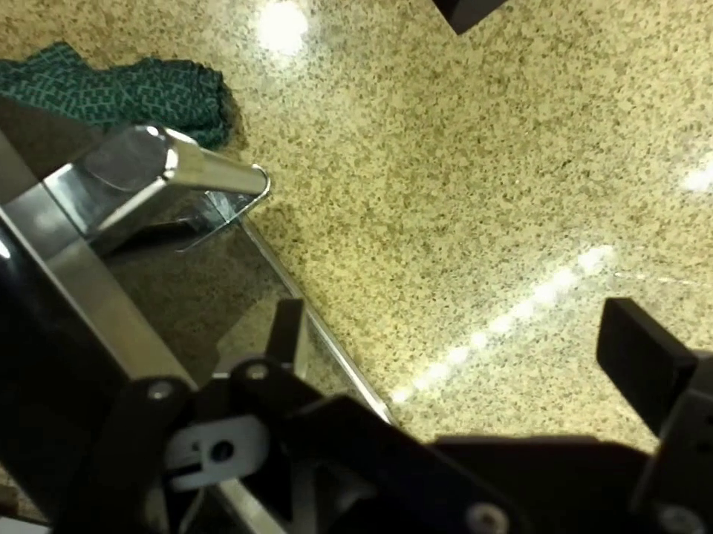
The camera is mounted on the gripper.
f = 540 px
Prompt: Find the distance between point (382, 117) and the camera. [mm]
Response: It's roughly 403mm from the lens.

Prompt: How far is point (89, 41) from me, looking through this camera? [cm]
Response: Somewhere near 39.5cm.

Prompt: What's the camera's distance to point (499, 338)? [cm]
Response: About 42.3cm.

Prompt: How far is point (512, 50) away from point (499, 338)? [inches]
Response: roughly 8.5in

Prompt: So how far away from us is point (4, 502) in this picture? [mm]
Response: The depth is 419mm.

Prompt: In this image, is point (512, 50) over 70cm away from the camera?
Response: nope

